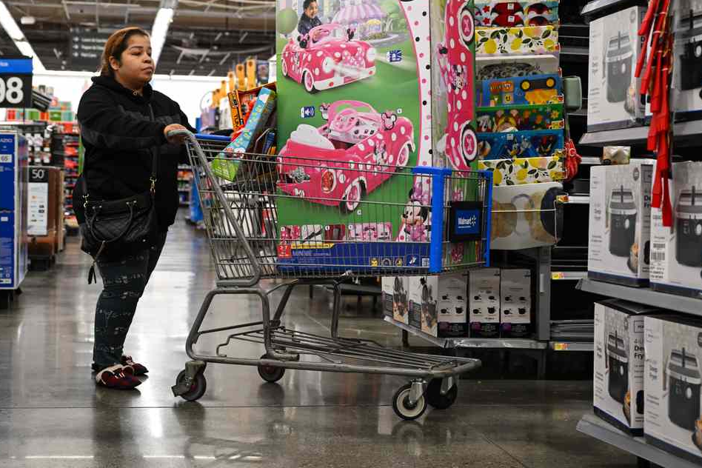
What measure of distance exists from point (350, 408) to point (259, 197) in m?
0.97

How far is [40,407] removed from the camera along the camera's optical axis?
4.04 meters

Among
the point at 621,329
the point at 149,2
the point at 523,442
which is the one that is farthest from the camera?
the point at 149,2

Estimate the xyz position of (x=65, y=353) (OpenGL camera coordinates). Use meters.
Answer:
(-1.56, -0.65, -5.43)

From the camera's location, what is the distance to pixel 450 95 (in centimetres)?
409

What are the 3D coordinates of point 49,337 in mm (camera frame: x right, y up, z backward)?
(-1832, -629, -6026)

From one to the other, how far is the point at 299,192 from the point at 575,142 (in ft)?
6.92

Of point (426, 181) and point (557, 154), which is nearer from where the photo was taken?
point (426, 181)

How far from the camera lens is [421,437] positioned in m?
3.73

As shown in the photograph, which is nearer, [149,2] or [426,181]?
[426,181]

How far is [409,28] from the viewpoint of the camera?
3.92m

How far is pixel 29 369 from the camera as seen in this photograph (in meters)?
4.92

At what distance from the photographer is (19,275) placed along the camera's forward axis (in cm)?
786

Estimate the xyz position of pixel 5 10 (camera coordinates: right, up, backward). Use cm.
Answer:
(-742, 479, -2090)

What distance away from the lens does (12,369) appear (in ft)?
16.0

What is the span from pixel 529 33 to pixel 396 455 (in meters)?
2.27

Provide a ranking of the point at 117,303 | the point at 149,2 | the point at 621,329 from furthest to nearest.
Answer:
the point at 149,2 → the point at 117,303 → the point at 621,329

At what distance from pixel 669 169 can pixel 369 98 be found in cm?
147

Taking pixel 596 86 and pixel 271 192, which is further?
pixel 271 192

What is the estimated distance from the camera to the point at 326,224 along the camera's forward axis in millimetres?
3994

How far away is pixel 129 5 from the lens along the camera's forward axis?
22.8 m

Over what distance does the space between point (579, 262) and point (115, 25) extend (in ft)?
72.2

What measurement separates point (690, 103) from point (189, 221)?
23.1 m
